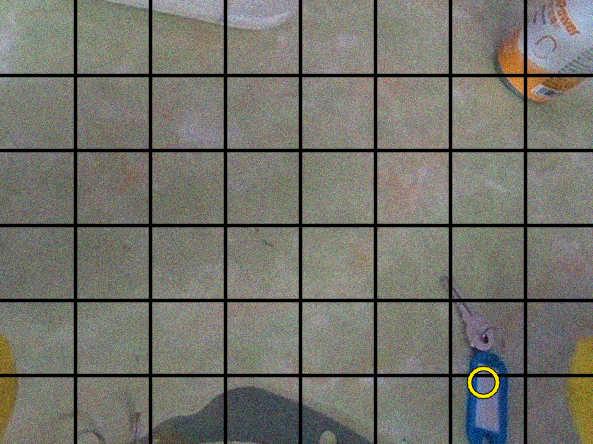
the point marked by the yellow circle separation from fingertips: 22.5 centimeters
